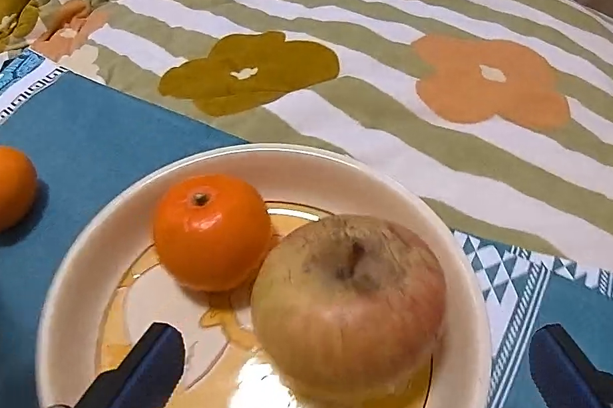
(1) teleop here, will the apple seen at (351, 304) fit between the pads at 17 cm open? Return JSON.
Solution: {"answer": true}
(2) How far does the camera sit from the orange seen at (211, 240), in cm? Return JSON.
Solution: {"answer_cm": 16.2}
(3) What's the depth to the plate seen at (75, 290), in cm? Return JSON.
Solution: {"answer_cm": 16.1}
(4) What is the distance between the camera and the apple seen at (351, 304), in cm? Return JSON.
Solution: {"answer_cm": 12.4}
